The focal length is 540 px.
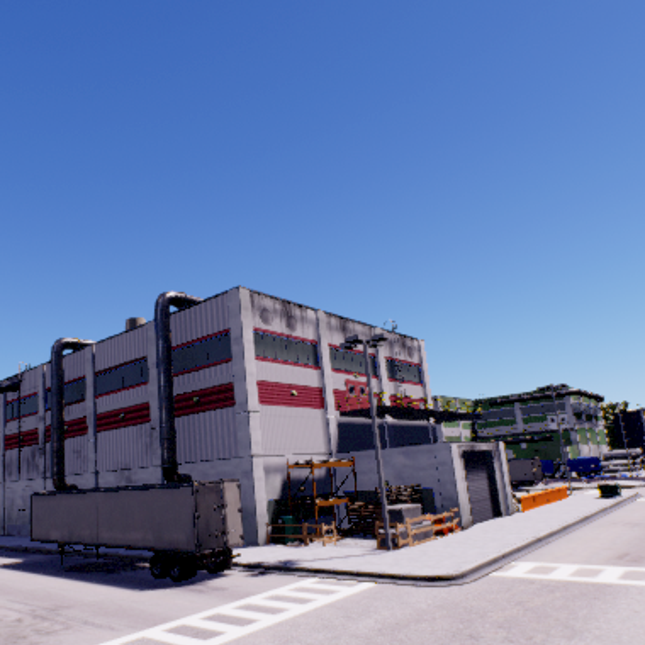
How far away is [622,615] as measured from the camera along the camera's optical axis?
46.9ft

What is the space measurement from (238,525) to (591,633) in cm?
1372

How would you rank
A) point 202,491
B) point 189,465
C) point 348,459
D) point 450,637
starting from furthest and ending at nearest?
1. point 348,459
2. point 189,465
3. point 202,491
4. point 450,637

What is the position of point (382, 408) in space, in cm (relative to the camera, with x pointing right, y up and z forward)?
(378, -599, 3694)

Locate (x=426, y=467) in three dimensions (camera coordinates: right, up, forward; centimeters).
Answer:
(591, -877, 3258)

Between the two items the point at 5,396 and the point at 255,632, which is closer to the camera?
the point at 255,632

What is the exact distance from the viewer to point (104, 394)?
128 feet

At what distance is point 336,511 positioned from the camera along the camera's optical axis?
115 ft

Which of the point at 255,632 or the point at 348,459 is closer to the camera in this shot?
the point at 255,632

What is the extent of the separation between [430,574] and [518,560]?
5347 mm

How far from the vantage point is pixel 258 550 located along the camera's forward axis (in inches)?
1053

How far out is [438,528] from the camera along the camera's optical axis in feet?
92.8

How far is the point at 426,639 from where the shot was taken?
12.7m

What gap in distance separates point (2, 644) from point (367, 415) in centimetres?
3017

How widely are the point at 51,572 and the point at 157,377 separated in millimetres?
14235

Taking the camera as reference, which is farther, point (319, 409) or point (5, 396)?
point (5, 396)

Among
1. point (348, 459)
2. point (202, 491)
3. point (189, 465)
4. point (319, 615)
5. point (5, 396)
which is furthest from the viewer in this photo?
point (5, 396)

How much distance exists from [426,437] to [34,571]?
33692 mm

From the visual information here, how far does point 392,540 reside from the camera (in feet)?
82.7

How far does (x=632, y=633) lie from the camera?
12.8m

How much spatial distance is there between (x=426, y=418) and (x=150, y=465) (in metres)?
25.3

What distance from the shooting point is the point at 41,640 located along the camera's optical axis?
13203 mm

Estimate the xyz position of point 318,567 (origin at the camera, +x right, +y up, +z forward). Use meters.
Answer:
(-0.23, -9.94, 21.11)
